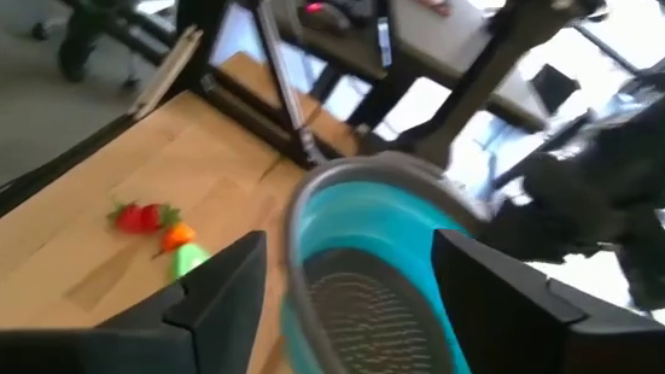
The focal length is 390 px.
Query: Find the depth of the spot at pixel 471,140. Reply in plain English.
Result: Approximately 2.926 m.
Query: Give the 3D distance separating the spot at pixel 158,101 and the spot at pixel 256,203. Reply in plain English.
Result: About 0.217 m, straight-line.
Query: How much more remote from the camera is the spot at pixel 550,211 than the spot at pixel 327,369? Reply in plain English.
Result: 0.080 m farther.
Query: Work out how far the spot at pixel 158,101 is from the camera's viewpoint. Reply in plain English.
Result: The spot at pixel 158,101 sits about 0.577 m away.
